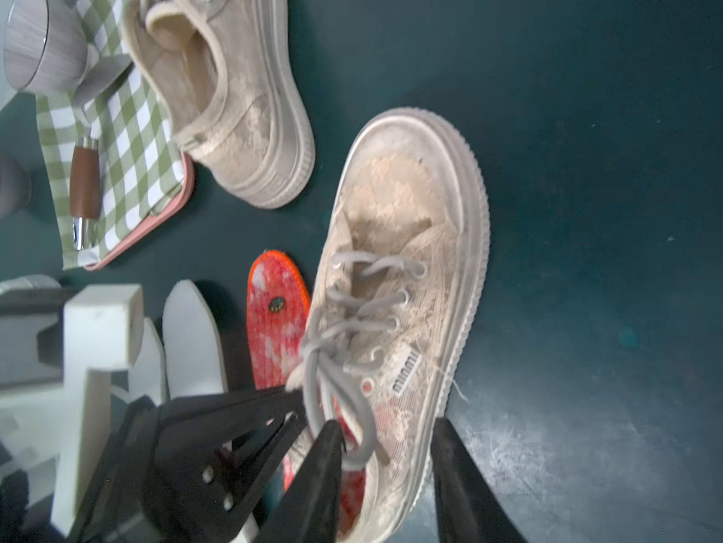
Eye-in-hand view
- Need depth of the pink tray seen at (140,229) from the camera. In m, please. Roughly is fine. Leave out the unit.
= 0.35
- How far away from the viewer does the spot at (349,57) sit? In m, please. Roughly is fine. Leave out the unit.
= 0.25
- The spot at (279,46) closer than the spot at (569,461)?
= no
- Which has the lower depth value, the spot at (640,117) or the spot at (215,221)?
= spot at (640,117)
- For this image, determine the depth of the spot at (553,435). In m, please. Roughly is fine. Leave out the unit.
= 0.18
- Estimate the camera's range to the spot at (152,81). In m, please. Roughly is fine. Leave out the unit.
= 0.22
